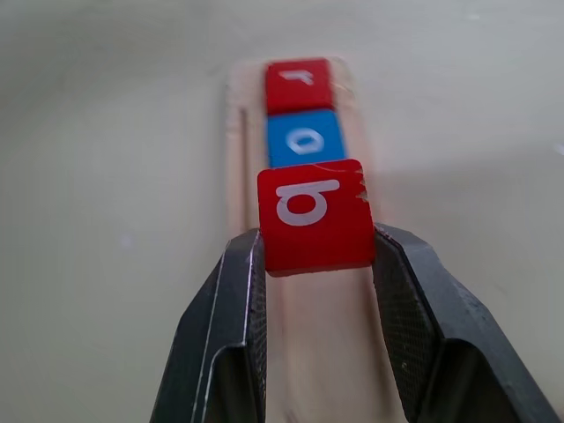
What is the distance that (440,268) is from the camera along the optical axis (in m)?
0.069

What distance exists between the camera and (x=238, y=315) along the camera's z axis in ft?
0.206

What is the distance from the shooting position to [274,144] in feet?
0.472

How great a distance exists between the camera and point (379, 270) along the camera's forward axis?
0.299 ft

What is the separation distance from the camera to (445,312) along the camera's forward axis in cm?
6.0

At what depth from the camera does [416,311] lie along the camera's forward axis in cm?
6.4

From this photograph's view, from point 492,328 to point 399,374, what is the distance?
0.025 metres

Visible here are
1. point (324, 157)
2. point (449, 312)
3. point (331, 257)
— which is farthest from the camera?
point (324, 157)

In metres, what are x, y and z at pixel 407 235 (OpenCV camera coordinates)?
(0.032, 0.006, 0.085)

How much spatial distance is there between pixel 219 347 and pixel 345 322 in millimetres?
66

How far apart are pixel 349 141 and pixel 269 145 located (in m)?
0.034

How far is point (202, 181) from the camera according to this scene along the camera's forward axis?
0.148 m

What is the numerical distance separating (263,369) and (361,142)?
0.341 ft

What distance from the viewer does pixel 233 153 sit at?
0.489ft

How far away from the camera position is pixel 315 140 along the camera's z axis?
0.143m

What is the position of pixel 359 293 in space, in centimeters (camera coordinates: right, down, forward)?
(2.8, 2.8, 11.8)

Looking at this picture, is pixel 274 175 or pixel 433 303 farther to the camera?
pixel 274 175

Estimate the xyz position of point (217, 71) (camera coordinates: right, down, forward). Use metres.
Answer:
(-0.031, -0.071, 0.177)

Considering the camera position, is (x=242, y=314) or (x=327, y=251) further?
(x=327, y=251)

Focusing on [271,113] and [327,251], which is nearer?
[327,251]

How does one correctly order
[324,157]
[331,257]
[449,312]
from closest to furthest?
[449,312] → [331,257] → [324,157]

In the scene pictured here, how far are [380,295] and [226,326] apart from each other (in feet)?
0.153

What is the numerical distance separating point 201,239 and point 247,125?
0.183ft
